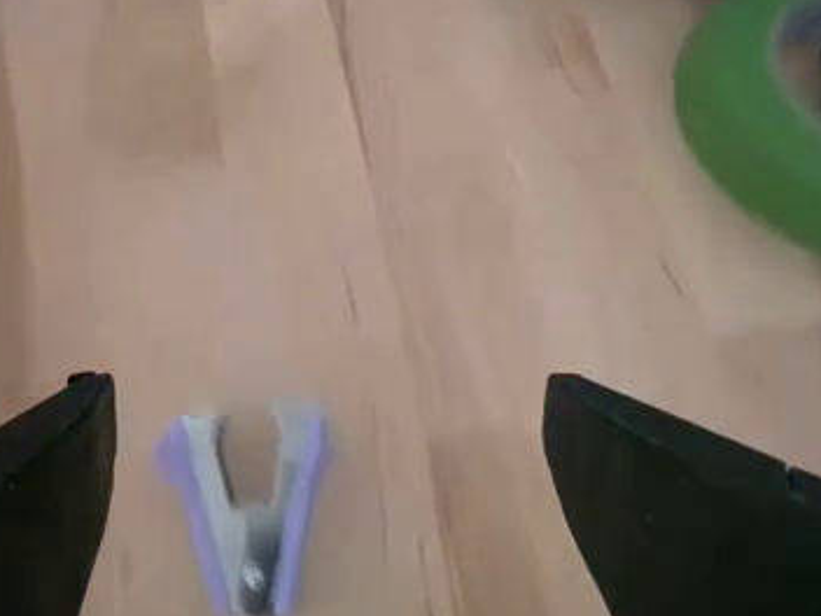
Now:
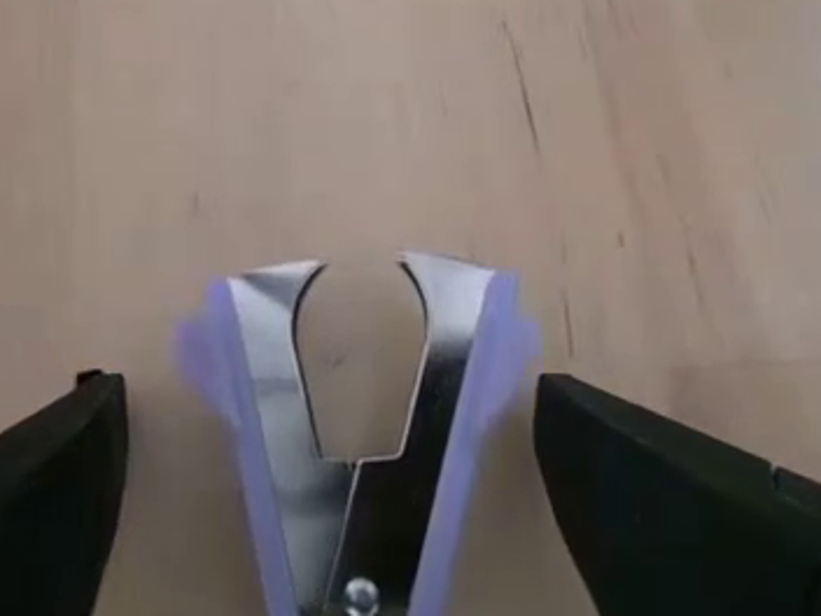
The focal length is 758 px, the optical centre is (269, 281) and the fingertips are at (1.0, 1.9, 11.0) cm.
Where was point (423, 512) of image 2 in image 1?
[281, 535]
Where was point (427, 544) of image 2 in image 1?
[283, 551]
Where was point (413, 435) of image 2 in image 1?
[279, 497]
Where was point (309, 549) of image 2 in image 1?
[227, 555]
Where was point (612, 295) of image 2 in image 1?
[398, 405]
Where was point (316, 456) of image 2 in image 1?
[230, 508]
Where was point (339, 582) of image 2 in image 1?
[243, 570]
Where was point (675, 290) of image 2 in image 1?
[434, 398]
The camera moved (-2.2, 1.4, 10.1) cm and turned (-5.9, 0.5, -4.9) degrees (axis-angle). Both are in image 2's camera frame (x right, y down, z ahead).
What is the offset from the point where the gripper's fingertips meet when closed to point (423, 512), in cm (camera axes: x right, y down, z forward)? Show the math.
In image 1: (281, 535)
Lens distortion: small
Without the rotation = (281, 535) rotated by (5.9, -0.5, 4.9) degrees = (256, 451)
Parallax in x = 256 - 423 = -167 px
Pixels from centre = 256 - 269 = -13 px
Depth = (focal length * move right - pixels from centre * move ahead) / parallax = (758 * (-2.2) - (-13) * 10.1) / (-167) = (-1667.6 - (-131.3)) / (-167) = -1536.3 / (-167) = 9.2 cm
Right of the camera = (x - centre x) * depth / focal length = (423 - 269) * 9.2 / 758 = 1.9 cm
Down from the camera = (y - centre y) * depth / focal length = (512 - 281) * 9.2 / 758 = 2.8 cm
From the fingertips = (right, down, depth) - fingertips = (1.9, 2.8, 9.2) - (1.0, 1.9, 11.0) = (0.9, 0.9, -1.8) cm
Would closing now pinch that exact spot? yes
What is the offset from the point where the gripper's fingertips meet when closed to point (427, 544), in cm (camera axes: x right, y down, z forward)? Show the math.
In image 1: (283, 551)
Lens distortion: small
Without the rotation = (283, 551) rotated by (5.9, -0.5, 4.9) degrees = (257, 466)
Parallax in x = 257 - 427 = -170 px
Pixels from centre = 257 - 269 = -12 px
Depth = (focal length * move right - pixels from centre * move ahead) / parallax = (758 * (-2.2) - (-12) * 10.1) / (-170) = (-1667.6 - (-121.2)) / (-170) = -1546.4 / (-170) = 9.1 cm
Right of the camera = (x - centre x) * depth / focal length = (427 - 269) * 9.1 / 758 = 1.9 cm
Down from the camera = (y - centre y) * depth / focal length = (544 - 281) * 9.1 / 758 = 3.2 cm
From the fingertips = (right, down, depth) - fingertips = (1.9, 3.2, 9.1) - (1.0, 1.9, 11.0) = (0.9, 1.3, -1.9) cm
Would closing now pinch that exact spot? yes
